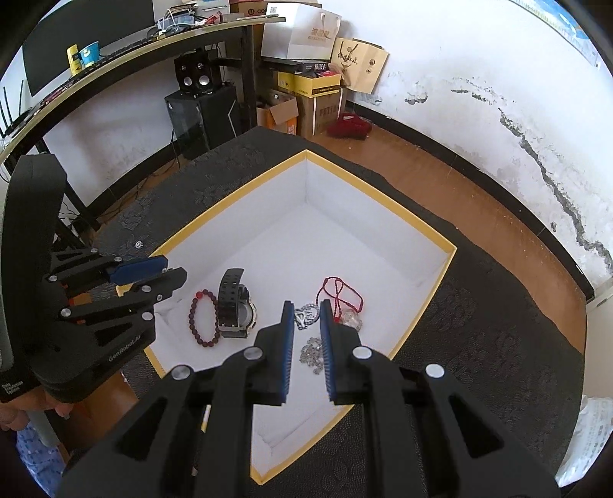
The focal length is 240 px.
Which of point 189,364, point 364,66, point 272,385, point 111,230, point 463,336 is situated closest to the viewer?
point 272,385

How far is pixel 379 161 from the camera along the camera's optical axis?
1.21 m

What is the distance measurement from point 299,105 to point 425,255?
1190 millimetres

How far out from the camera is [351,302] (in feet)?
1.00

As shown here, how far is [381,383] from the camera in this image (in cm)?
6.2

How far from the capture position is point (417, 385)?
0.212 feet

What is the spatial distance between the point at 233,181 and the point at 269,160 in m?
0.09

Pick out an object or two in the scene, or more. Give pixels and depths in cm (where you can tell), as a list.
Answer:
- dark red bead bracelet (201, 318)
- black watch (234, 303): 23.7 cm

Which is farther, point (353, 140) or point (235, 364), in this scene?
point (353, 140)

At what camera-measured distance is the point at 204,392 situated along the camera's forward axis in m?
0.06

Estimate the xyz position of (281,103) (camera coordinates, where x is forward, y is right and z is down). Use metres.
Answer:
(0.992, -0.134, -0.729)

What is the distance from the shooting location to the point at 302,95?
1.05 m

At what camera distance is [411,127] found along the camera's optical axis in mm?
1277

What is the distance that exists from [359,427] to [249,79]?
104.2 centimetres

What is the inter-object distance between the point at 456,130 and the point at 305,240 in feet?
4.42

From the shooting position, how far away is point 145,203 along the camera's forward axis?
1.286ft

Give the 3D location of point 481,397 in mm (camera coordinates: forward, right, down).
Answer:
(227, 259, 219)
